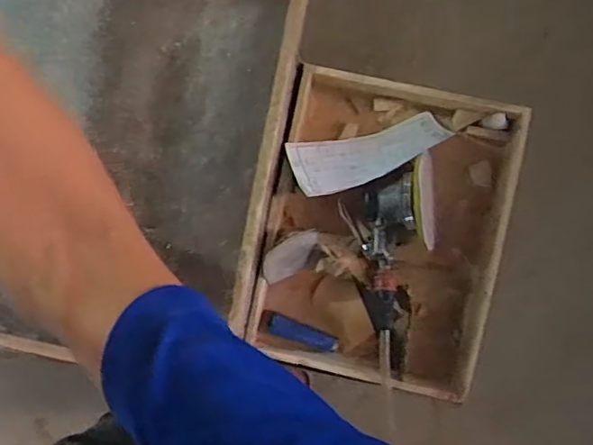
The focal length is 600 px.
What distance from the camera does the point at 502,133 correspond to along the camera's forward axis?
29.22 inches

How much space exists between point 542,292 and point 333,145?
45.3cm

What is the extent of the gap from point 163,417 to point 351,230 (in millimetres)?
519

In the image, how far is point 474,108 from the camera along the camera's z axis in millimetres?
742

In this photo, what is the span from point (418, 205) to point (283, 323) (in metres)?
0.246

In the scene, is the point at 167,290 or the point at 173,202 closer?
the point at 167,290

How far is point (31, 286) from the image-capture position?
0.300 meters

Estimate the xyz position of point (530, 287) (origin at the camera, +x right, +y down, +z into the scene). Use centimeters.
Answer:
(37.7, 10.5, 97.0)

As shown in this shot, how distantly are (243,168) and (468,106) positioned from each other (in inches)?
11.35

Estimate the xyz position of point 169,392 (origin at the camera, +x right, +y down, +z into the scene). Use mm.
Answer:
(-56, 75, 267)

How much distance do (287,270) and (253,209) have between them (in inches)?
3.49

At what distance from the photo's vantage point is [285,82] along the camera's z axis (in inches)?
28.63

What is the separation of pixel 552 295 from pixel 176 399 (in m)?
0.813

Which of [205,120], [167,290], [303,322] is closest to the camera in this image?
[167,290]

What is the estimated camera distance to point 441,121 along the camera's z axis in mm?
770

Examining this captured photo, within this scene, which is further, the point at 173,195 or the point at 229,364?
the point at 173,195

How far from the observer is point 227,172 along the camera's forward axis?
0.736 metres

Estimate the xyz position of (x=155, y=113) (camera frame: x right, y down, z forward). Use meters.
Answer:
(-0.173, -0.134, 0.738)

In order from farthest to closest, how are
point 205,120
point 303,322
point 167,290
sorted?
point 303,322
point 205,120
point 167,290

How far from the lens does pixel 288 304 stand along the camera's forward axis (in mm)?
804

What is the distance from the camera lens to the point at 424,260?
76.9 cm

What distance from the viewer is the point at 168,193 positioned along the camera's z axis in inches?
29.59

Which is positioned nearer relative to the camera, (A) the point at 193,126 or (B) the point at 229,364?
(B) the point at 229,364
